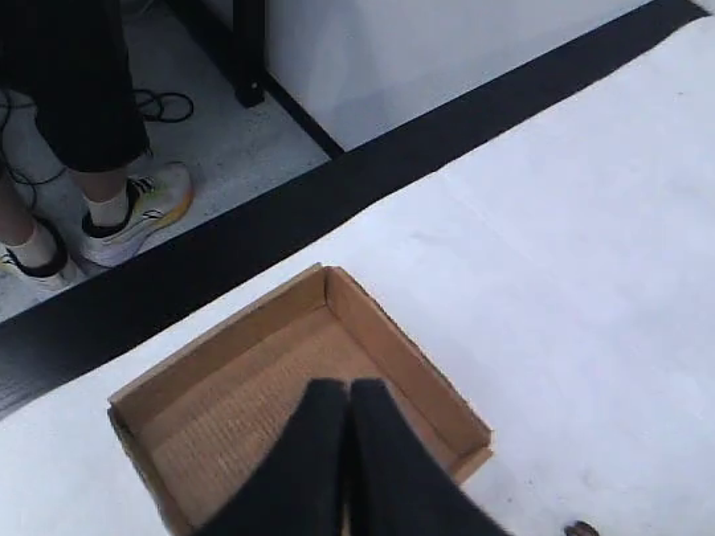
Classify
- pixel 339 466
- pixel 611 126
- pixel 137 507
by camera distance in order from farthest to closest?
1. pixel 611 126
2. pixel 137 507
3. pixel 339 466

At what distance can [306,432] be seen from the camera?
3.71 inches

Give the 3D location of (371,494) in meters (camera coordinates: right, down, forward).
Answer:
(0.002, 0.028, 0.081)

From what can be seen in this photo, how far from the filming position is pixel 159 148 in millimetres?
1501

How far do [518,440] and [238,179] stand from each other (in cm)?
115.9

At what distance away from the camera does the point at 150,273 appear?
459 millimetres

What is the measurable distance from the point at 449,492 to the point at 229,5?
1.58 metres

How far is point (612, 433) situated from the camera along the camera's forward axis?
16.95 inches

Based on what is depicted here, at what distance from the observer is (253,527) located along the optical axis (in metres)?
0.07

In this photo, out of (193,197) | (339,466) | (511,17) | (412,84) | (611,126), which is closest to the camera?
(339,466)

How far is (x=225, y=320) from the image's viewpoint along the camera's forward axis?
0.40m

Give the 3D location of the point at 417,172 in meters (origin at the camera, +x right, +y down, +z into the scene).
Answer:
(0.049, -0.078, 0.533)

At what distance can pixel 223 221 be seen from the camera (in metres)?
0.49

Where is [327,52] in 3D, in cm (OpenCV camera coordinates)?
(-6.0, -43.3, 129.6)

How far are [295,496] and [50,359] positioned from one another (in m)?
0.39

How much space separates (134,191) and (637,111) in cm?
105.1

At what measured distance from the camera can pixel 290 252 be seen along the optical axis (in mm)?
480

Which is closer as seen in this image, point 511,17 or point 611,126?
point 611,126

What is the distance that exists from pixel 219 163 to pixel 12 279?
49.8 cm

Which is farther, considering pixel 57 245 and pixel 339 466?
pixel 57 245

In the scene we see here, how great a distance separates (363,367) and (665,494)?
19.8 centimetres

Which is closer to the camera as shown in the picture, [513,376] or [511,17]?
[513,376]

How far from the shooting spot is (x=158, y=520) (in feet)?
1.24
